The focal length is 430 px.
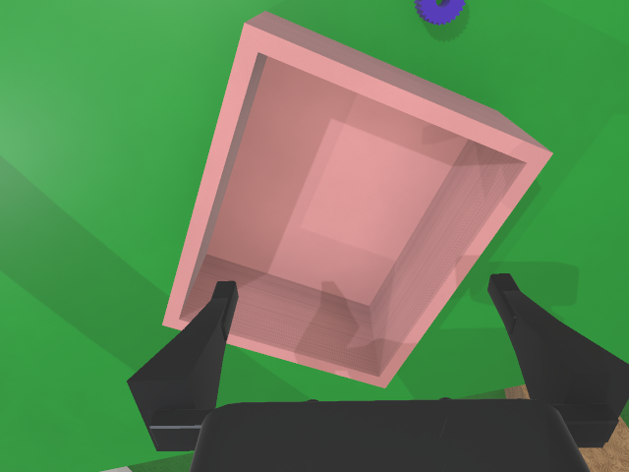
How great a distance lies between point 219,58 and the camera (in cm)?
21.7

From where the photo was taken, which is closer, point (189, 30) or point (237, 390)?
point (189, 30)

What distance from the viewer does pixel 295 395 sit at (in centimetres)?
35.0

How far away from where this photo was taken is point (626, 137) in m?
0.234

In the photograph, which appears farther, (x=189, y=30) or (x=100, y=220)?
(x=100, y=220)

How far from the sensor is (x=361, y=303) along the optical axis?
0.964 feet

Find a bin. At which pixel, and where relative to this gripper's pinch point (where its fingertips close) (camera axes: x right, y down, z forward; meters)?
(343, 202), offset (-0.001, -0.040, 0.084)

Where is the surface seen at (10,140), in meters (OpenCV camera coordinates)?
(-0.172, -0.054, 0.241)

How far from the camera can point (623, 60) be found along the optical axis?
8.42 inches

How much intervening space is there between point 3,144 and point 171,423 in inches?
8.37

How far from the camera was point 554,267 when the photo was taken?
0.918 feet

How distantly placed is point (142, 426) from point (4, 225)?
207 millimetres

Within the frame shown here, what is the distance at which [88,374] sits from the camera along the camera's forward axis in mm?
340

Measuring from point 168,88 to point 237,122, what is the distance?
79mm

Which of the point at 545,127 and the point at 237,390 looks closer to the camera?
the point at 545,127

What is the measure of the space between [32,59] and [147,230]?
10.8 centimetres

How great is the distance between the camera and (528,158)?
0.174m

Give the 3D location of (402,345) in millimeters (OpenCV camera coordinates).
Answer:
(47, 59, 229)
